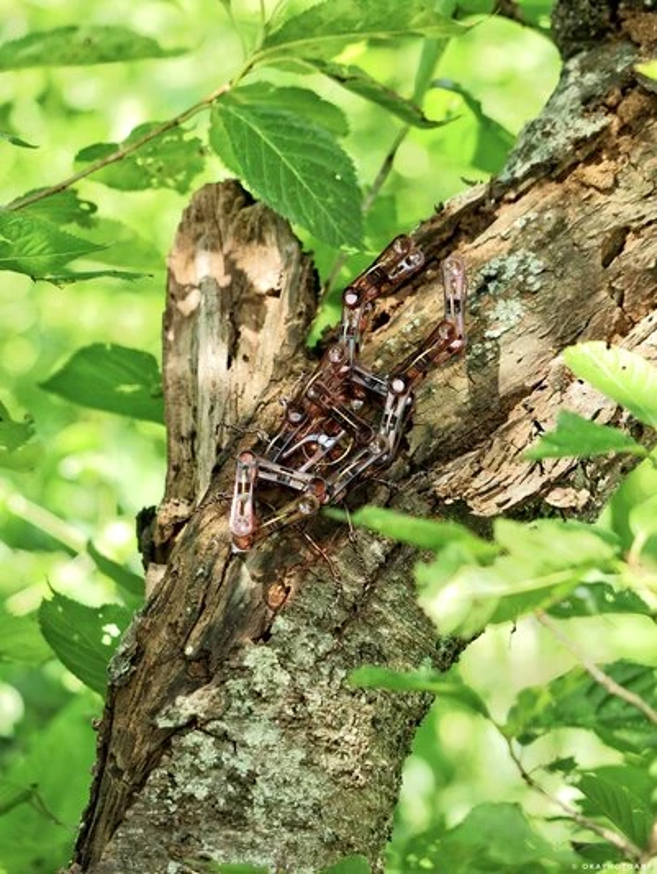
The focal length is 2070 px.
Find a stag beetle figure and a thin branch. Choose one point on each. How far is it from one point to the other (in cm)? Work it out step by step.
Stag beetle figure: at (344, 406), depth ~ 84.1 cm
Thin branch: at (122, 151), depth ~ 99.3 cm
Offset in the image plane ~ 16.4 cm
Depth offset = 99.3 - 84.1 = 15.2 cm
Total distance = sqrt(offset in the image plane**2 + depth offset**2) = sqrt(16.4**2 + 15.2**2) = 22.4 cm
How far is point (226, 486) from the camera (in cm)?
83.6
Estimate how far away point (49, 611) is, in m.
0.939
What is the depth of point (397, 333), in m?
0.858
